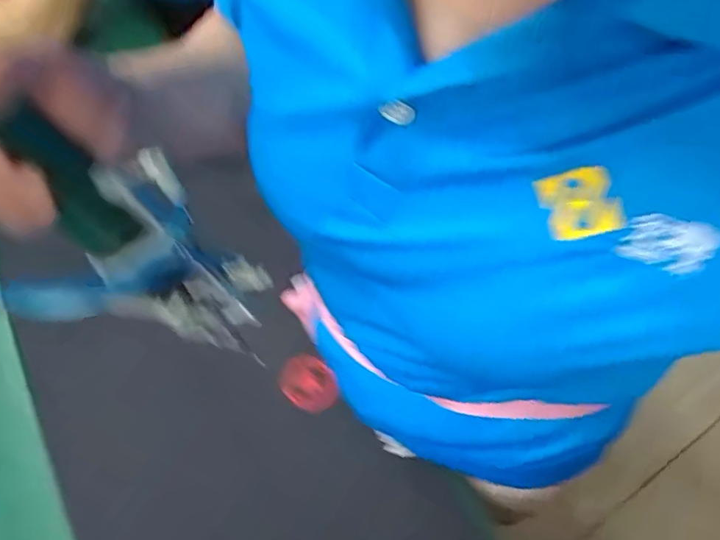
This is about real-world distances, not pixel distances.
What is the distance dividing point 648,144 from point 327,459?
0.725 metres

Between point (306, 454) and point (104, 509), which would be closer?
point (104, 509)

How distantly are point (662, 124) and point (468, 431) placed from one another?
28.9 cm

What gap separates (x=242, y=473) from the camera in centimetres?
72.1

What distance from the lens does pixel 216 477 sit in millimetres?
695

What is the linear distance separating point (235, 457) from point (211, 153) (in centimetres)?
49.7

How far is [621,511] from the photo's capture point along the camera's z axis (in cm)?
111.3

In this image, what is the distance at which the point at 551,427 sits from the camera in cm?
38.0

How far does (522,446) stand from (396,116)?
0.292 meters

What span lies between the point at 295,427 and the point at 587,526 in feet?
2.483

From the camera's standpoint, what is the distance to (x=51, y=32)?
713 mm

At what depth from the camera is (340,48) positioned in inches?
8.81

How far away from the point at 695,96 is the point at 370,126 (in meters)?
0.121

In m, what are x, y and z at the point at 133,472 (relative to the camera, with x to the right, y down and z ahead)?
(-0.256, 0.231, 0.611)

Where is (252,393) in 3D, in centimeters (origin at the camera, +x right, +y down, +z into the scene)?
(-14.5, 16.8, 72.0)

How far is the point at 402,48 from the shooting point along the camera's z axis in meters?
0.197

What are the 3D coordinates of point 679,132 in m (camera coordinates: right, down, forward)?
(0.107, -0.046, 0.165)

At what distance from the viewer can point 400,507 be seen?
832 mm

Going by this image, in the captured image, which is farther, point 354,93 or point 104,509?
point 104,509

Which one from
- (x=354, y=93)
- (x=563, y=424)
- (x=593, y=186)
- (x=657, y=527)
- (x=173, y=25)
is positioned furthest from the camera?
(x=657, y=527)

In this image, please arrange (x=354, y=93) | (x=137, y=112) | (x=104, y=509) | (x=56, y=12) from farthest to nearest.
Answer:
1. (x=56, y=12)
2. (x=104, y=509)
3. (x=137, y=112)
4. (x=354, y=93)

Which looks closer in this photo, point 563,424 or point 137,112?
point 137,112

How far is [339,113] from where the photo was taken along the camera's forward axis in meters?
0.238
